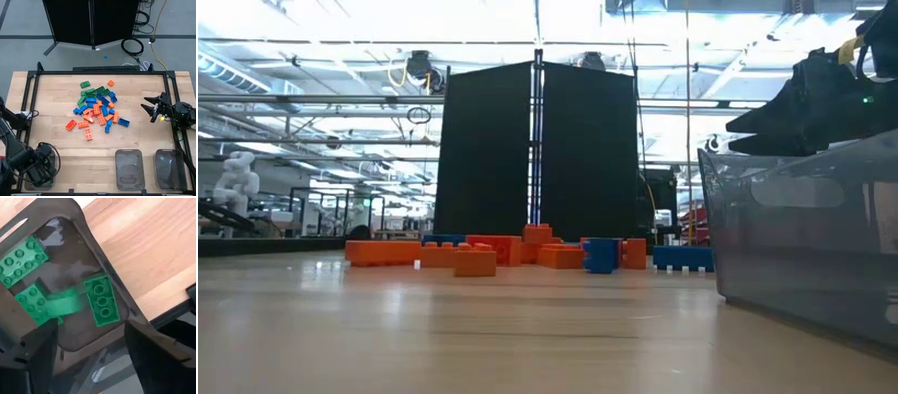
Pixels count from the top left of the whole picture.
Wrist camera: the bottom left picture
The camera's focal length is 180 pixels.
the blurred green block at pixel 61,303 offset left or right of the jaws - left: 2.5 cm
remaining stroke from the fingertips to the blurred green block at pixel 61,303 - 9.7 cm
